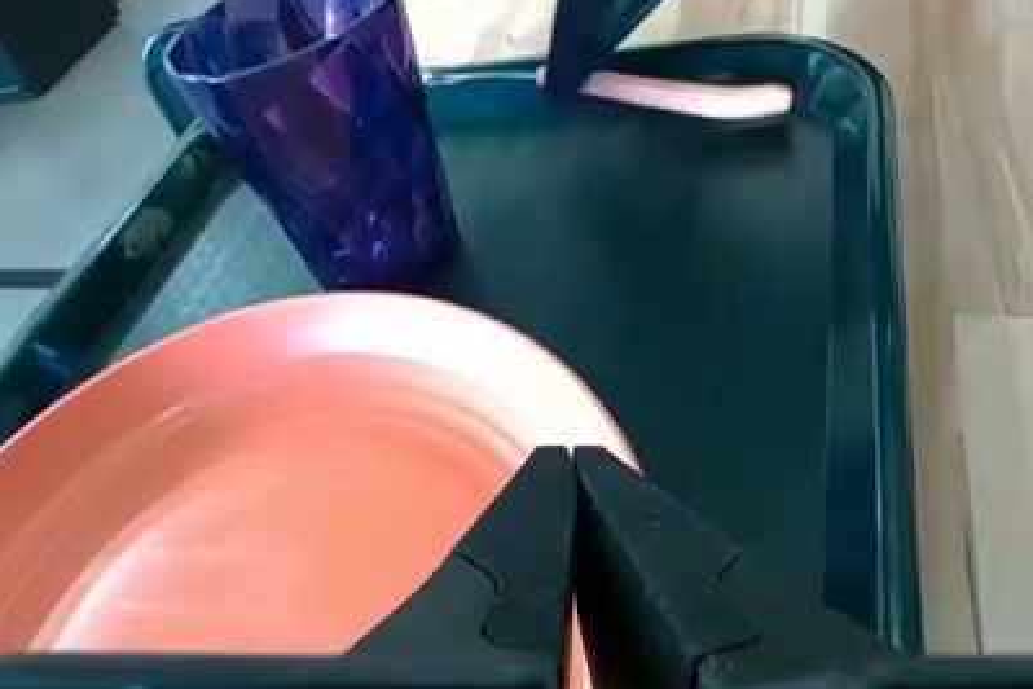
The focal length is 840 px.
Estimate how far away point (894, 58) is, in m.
0.380
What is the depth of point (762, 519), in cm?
23.9
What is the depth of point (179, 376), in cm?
31.4
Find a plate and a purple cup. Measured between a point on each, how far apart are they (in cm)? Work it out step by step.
Plate: pixel (226, 503), depth ~ 28.4 cm
Purple cup: pixel (291, 63), depth ~ 26.1 cm
Difference in the image plane ~ 14.4 cm
Depth difference = 28.4 - 26.1 = 2.3 cm
Total distance = sqrt(difference in the image plane**2 + depth difference**2) = sqrt(14.4**2 + 2.3**2) = 14.6 cm
